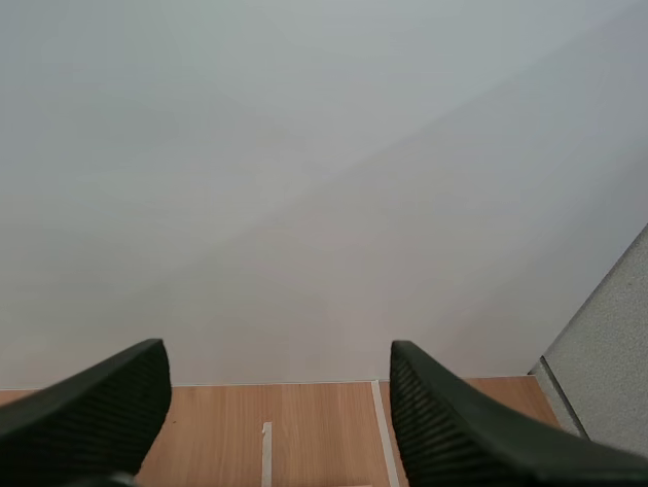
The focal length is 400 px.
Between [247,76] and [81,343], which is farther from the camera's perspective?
[81,343]

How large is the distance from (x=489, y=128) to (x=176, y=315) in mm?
395

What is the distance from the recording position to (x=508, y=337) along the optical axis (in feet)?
1.86

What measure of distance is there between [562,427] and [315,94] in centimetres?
59.0

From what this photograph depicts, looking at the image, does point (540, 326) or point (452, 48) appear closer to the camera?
point (452, 48)

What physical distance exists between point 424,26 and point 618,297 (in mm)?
416

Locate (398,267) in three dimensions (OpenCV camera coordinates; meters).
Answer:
(0.084, 0.027, 0.451)

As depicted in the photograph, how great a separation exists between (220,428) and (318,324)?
0.21 metres

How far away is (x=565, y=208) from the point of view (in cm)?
41.4

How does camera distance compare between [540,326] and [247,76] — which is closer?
[247,76]

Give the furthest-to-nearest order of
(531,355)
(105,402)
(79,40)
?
(531,355)
(79,40)
(105,402)

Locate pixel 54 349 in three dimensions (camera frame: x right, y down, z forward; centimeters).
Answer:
(-34.7, 13.7, 50.7)

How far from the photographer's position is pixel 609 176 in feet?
1.29

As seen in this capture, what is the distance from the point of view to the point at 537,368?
0.63 m

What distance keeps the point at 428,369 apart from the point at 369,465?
0.51 metres

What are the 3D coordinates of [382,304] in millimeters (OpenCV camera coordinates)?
(72, 75, 493)

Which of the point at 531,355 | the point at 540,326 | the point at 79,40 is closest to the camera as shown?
the point at 79,40

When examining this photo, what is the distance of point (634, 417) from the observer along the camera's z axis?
463 mm

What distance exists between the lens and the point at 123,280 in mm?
433

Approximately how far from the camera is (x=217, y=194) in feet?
1.21

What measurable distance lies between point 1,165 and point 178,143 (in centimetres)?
14.9

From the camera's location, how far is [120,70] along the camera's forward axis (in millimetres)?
290

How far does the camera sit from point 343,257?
0.43 meters
